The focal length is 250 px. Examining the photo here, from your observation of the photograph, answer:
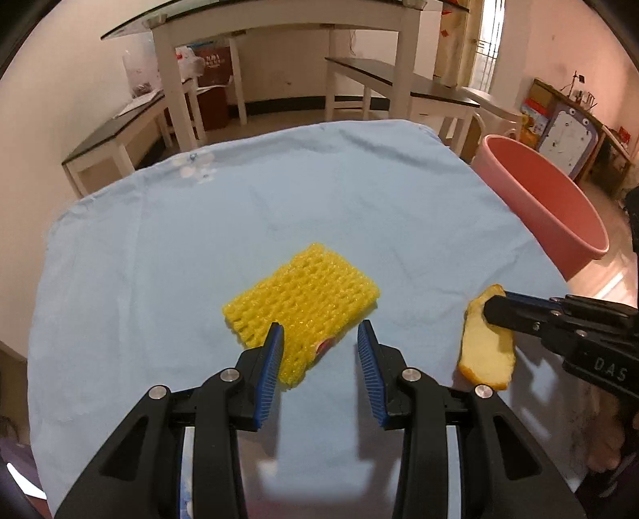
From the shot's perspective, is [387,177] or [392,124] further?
[392,124]

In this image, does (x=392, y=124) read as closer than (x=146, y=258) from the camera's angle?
No

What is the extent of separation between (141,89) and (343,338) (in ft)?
5.303

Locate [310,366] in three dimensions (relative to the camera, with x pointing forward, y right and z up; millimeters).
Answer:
(124, -5, -57)

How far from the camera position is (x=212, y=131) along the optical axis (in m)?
1.415

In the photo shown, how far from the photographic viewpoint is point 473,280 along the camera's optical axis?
0.512 ft

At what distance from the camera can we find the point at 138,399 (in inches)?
4.08

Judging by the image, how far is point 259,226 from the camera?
18.8 cm

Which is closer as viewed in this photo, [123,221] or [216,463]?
[216,463]

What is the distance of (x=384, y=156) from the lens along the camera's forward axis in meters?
0.247

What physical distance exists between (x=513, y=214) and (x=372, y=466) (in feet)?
0.790

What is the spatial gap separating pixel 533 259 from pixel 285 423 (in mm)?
231

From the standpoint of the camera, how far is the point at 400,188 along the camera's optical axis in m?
0.217

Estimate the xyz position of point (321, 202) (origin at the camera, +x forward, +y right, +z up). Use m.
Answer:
(0.204, 0.002, 0.048)

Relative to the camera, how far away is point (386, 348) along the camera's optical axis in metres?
0.095

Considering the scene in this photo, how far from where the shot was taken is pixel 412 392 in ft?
0.225

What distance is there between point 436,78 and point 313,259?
344.2 centimetres

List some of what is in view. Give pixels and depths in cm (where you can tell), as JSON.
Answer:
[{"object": "curved orange peel", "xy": [487, 345], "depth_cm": 11.6}, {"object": "yellow foam net", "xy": [303, 305]}, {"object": "pale blue cloth", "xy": [198, 240], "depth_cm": 17.9}]
